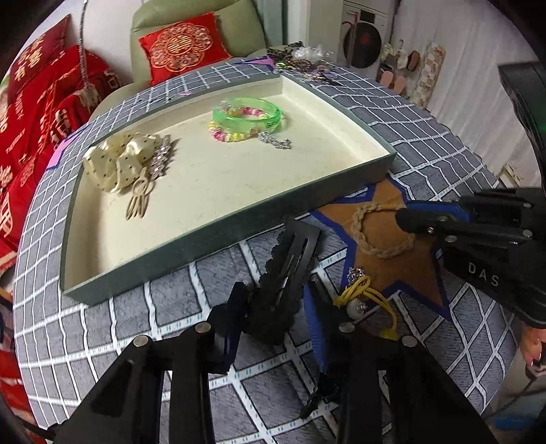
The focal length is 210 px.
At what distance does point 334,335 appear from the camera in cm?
7.1

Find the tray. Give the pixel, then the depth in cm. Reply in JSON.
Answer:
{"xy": [218, 236], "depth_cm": 12.7}

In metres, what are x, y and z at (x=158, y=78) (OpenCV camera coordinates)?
(-0.551, -0.733, 0.678)

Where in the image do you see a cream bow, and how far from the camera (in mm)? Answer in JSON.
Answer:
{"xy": [119, 160], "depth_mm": 150}

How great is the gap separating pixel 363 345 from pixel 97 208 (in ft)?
0.823

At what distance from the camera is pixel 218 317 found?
0.084 metres

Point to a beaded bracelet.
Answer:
(225, 135)

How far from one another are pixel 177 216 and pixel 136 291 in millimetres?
68

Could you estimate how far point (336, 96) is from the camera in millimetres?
268

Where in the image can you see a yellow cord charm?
[364,289]

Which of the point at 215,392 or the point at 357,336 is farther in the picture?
the point at 215,392

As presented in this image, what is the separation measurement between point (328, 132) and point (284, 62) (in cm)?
26.7

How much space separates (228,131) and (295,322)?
0.184 meters

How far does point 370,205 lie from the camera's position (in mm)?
161

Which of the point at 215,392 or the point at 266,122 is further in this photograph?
the point at 266,122

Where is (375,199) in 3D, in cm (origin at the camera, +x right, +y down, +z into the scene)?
(8.7, -2.9, 16.6)

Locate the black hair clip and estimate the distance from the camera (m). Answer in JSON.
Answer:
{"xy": [290, 260], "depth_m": 0.134}

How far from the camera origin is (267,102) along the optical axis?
0.220 meters

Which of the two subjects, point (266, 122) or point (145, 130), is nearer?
point (266, 122)

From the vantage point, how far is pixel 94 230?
0.492 ft

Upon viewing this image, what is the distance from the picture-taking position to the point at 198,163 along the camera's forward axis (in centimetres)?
18.5

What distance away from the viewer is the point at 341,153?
195mm
